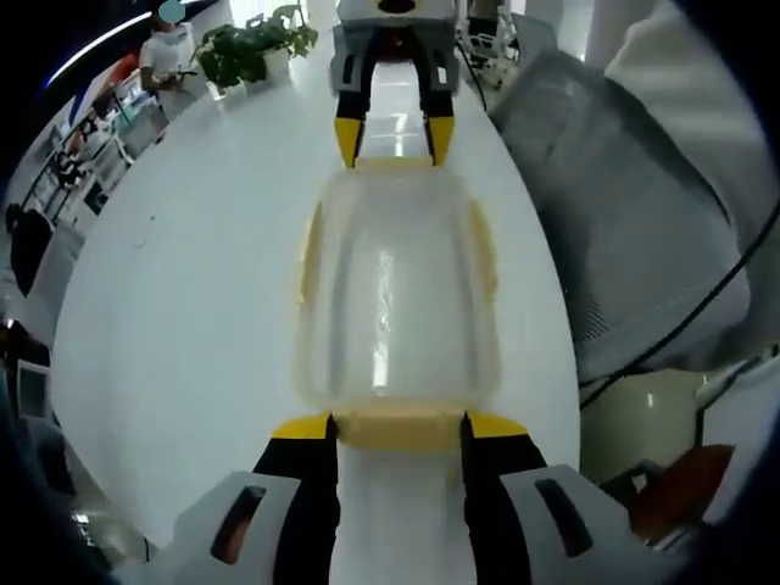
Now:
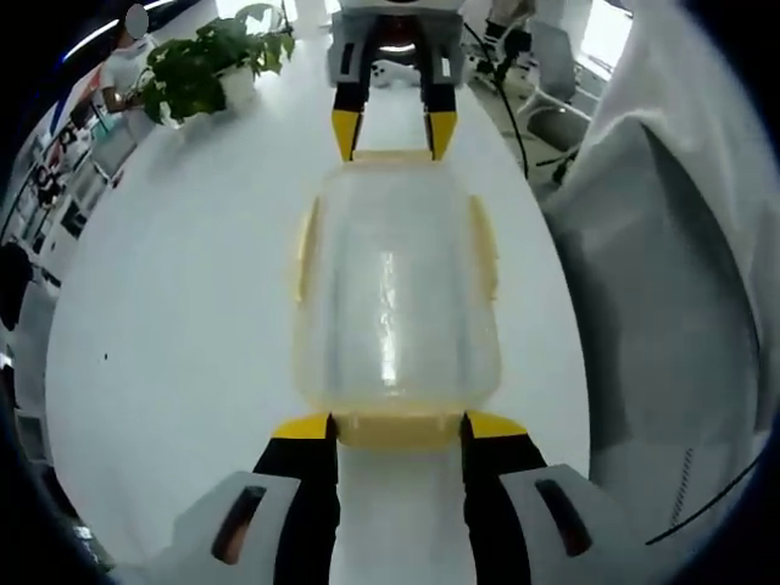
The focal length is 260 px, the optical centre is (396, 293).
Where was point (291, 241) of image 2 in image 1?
[321, 127]
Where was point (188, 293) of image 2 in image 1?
[243, 159]
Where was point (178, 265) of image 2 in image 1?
[235, 151]
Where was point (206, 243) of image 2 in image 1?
[259, 137]
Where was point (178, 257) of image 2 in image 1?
[235, 148]
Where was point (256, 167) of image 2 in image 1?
[296, 105]
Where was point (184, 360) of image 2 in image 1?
[233, 187]
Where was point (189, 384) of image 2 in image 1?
[233, 197]
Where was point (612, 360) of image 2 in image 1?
[546, 176]
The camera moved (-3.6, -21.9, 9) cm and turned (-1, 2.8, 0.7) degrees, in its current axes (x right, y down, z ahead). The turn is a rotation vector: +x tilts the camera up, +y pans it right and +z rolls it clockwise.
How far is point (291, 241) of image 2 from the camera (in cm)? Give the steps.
In image 1: (321, 127)
Lens distortion: too large to triangulate
Estimated depth ~ 24.0 cm
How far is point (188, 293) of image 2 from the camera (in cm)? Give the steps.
In image 1: (243, 159)
Lens distortion: too large to triangulate
Estimated depth ~ 21.8 cm
